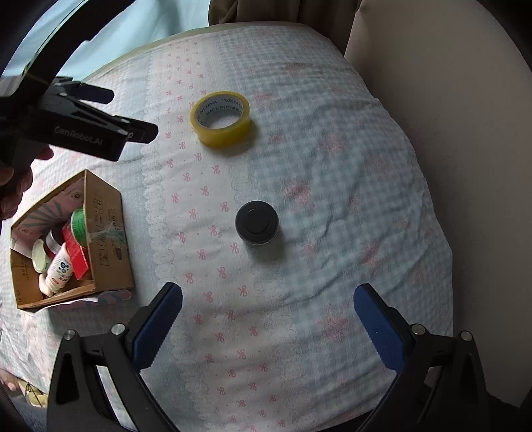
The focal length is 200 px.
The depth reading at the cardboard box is 21.9 cm.
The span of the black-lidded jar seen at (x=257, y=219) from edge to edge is 5.3 cm.
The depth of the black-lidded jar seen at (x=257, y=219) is 24.6 cm.
